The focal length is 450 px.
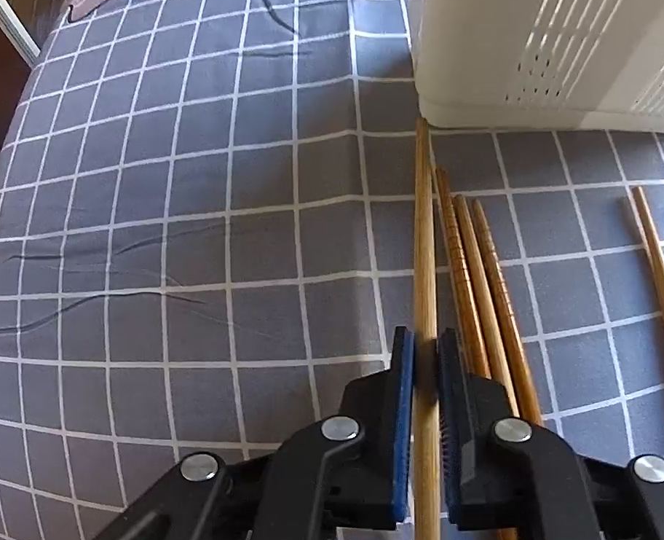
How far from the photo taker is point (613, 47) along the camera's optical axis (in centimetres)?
10.6

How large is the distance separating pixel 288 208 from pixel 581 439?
13.1 centimetres

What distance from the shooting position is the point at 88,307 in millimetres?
160

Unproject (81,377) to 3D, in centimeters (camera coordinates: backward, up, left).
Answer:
(-15.2, -4.2, 9.9)

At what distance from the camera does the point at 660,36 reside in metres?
0.096

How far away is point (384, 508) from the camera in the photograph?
70 mm

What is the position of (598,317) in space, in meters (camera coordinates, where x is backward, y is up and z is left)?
(-0.137, -0.018, -0.092)

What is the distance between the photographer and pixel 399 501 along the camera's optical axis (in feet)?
0.231

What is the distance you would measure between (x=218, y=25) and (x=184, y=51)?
0.84 inches

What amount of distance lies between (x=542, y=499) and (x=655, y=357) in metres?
0.109

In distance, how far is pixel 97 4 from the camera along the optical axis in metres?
0.217

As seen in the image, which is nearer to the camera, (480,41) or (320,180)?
(480,41)

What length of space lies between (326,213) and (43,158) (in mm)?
151

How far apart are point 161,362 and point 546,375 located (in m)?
0.133

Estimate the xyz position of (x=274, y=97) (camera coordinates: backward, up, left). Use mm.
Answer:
(-177, 71, 26)

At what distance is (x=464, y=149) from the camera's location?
0.161m

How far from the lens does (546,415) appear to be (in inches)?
5.15

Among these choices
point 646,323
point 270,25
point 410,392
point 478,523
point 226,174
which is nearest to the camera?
point 478,523

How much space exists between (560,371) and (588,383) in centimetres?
1.2

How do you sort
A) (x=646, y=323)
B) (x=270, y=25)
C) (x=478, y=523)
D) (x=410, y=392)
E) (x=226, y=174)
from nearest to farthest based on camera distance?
(x=478, y=523), (x=410, y=392), (x=646, y=323), (x=226, y=174), (x=270, y=25)

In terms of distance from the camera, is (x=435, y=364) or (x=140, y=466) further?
(x=140, y=466)

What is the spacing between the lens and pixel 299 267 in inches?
6.09

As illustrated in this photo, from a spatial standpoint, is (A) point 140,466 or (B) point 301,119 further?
(B) point 301,119
